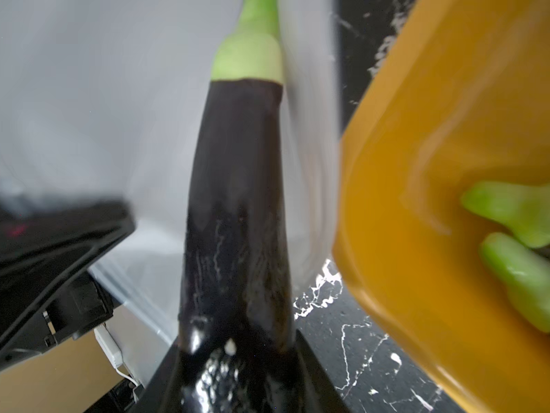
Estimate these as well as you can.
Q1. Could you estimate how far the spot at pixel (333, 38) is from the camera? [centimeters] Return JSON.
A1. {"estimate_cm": 14.2}

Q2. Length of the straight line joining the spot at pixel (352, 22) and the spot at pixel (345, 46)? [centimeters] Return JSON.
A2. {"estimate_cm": 1.0}

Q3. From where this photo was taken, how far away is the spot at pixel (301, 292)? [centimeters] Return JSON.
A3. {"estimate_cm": 20.5}

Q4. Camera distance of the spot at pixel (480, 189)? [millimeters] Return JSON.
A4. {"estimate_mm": 116}

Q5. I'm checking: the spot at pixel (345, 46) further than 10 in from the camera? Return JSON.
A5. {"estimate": false}

